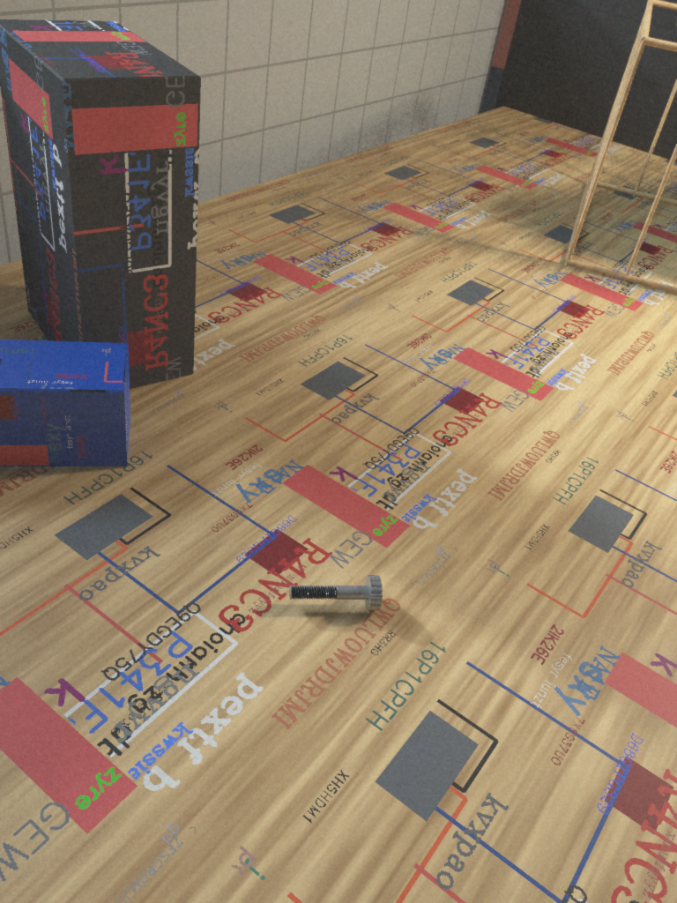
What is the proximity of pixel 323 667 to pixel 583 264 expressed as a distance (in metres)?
0.453

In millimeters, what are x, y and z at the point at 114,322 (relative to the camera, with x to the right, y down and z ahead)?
(-114, -65, 396)

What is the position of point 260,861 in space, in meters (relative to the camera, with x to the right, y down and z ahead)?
(-0.024, 0.128, 0.245)

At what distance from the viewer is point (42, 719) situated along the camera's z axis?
27.2cm

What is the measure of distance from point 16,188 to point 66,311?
79mm

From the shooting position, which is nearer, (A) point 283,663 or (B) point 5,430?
(A) point 283,663

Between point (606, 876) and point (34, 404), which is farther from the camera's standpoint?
point (34, 404)

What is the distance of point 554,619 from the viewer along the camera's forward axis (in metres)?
0.340

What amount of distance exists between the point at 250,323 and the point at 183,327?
83 mm

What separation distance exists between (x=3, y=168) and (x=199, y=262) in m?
0.141

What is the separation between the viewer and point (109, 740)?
0.269 metres

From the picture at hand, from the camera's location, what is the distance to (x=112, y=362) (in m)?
0.366

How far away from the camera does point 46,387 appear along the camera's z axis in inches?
13.55

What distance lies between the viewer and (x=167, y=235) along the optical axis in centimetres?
38.4

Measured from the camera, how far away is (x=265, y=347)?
1.571 feet

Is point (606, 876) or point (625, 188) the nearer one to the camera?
point (606, 876)

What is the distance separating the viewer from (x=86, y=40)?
1.206 ft
